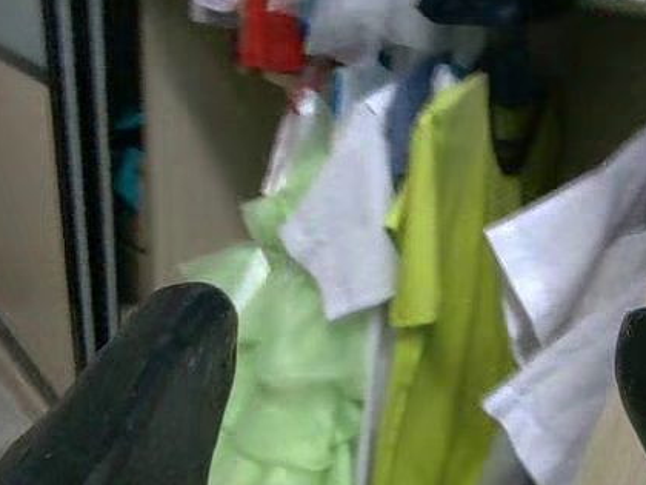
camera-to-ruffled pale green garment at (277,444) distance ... 62 cm.
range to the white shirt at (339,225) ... 60 cm.
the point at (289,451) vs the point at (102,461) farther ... The point at (289,451).
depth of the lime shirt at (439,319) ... 58 cm.
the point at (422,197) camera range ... 53 cm.
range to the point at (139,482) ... 6 cm.
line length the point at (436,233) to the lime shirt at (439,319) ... 9 cm.
